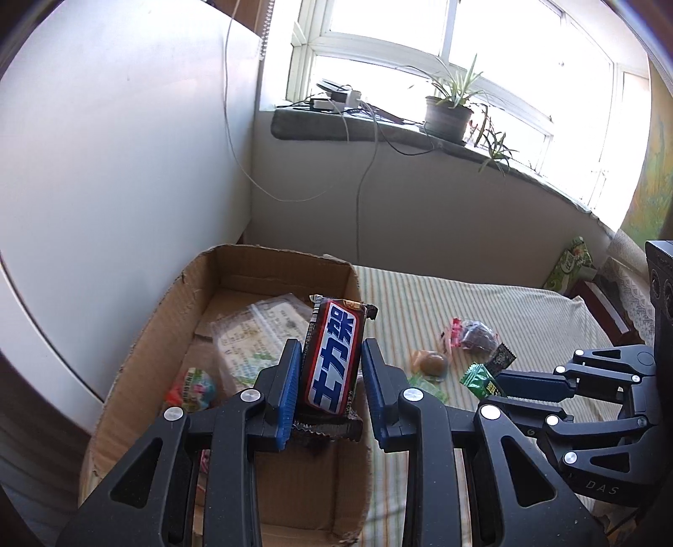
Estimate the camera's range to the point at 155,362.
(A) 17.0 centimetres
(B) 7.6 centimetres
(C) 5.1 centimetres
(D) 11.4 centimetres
A

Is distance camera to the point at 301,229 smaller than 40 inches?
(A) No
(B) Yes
B

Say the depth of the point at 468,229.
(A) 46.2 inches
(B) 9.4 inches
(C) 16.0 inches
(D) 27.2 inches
D

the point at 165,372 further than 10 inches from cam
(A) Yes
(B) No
B

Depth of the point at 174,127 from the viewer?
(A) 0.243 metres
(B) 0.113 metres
A

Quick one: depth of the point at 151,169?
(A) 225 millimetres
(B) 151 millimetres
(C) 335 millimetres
A

